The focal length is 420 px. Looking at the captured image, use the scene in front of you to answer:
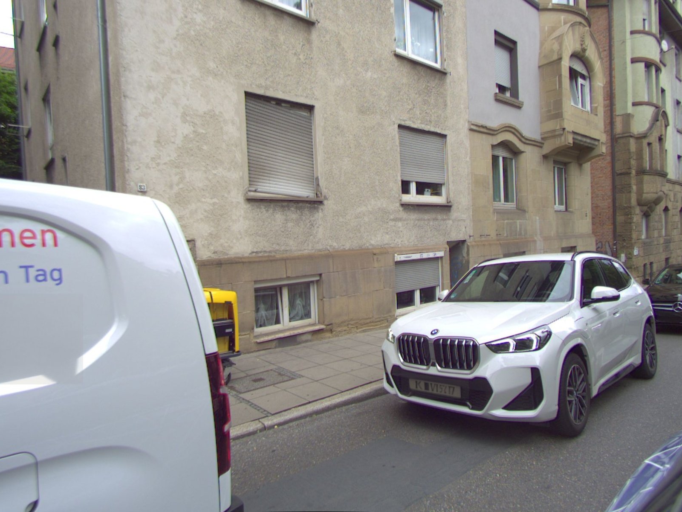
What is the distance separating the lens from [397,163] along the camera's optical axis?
929 centimetres

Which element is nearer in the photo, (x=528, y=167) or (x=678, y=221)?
(x=528, y=167)

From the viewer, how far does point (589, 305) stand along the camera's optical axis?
438 cm

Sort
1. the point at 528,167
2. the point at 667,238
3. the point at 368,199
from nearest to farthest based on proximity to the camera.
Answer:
the point at 368,199, the point at 528,167, the point at 667,238

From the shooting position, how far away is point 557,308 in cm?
407

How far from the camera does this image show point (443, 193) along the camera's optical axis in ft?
35.4

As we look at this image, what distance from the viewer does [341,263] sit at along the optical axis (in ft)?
26.5

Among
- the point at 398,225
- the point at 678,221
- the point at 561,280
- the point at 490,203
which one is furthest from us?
the point at 678,221

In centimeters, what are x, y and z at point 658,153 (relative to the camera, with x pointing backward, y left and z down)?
(-2102, -1519, -472)

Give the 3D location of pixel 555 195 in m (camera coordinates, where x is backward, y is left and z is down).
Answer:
(-14.82, -7.31, -1.98)

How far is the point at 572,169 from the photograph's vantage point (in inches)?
634

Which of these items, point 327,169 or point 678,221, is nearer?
point 327,169

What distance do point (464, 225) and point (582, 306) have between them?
6.89 m

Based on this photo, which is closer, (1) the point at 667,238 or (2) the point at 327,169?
(2) the point at 327,169

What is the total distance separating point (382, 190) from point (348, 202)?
3.43 feet

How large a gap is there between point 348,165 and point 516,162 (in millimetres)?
7599

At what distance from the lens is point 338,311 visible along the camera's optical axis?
8036mm

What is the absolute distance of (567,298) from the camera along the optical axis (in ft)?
14.2

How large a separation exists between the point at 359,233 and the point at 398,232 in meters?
1.21

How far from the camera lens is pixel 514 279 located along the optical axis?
6.04 meters

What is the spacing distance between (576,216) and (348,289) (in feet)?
38.8

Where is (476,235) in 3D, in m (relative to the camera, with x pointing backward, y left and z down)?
(-11.50, -3.63, -0.52)

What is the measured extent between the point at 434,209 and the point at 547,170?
645cm
